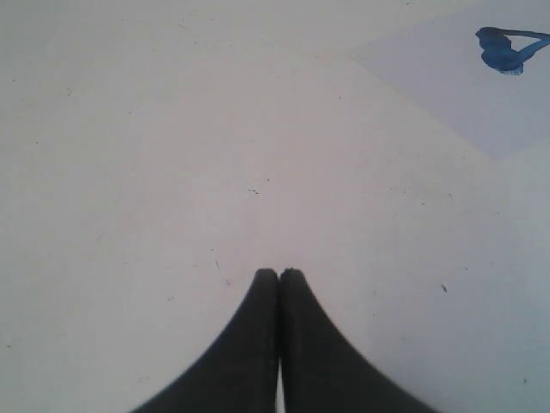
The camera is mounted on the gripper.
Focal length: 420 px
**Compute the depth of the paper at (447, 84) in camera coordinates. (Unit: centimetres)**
~39.3 cm

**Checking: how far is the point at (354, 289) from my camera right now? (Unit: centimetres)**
~25.2 cm

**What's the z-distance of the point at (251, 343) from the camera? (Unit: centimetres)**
~8.1 cm

